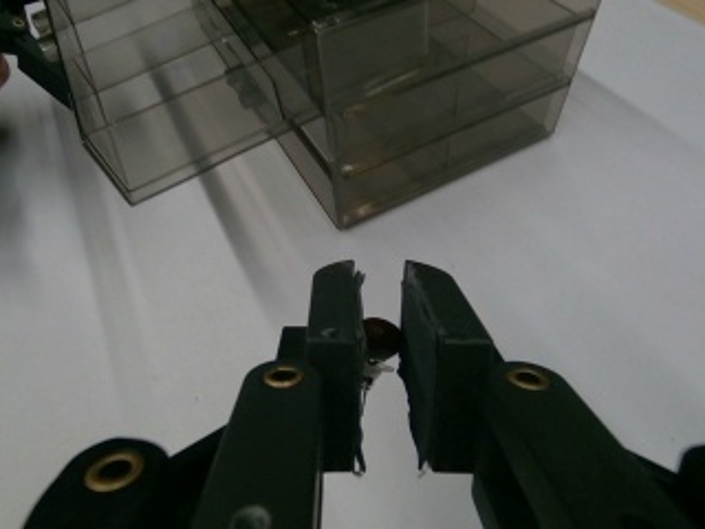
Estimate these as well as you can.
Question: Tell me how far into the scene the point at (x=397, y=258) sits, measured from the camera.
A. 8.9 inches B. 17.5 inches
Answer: A

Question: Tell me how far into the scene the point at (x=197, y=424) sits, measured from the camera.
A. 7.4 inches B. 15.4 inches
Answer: A

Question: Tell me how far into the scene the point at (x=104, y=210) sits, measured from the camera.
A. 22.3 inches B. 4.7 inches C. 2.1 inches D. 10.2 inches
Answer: D

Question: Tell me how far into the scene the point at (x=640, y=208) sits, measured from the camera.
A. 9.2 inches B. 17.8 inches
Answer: A

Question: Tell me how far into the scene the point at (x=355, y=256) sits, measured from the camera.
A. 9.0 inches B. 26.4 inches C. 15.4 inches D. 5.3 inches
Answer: A

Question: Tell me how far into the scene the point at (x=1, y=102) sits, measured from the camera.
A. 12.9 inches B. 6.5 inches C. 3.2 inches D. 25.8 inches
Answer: A

